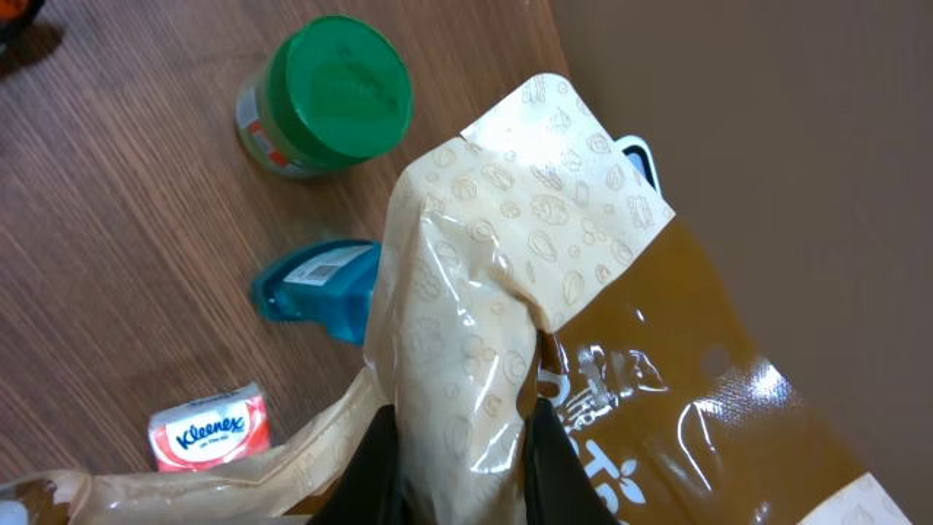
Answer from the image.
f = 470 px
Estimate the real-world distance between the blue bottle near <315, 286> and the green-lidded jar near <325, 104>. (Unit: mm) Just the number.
82
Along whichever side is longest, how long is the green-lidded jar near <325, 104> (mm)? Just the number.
94
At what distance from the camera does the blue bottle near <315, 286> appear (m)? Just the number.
0.205
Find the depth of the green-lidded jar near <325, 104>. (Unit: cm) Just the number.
21.2
